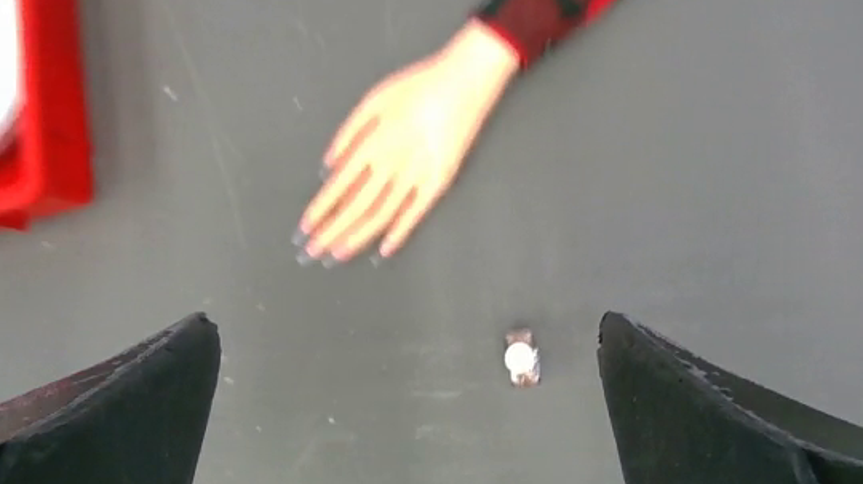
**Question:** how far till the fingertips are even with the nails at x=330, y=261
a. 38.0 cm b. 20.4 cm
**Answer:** b.

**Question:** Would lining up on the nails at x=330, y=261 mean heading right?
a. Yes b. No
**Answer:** b.

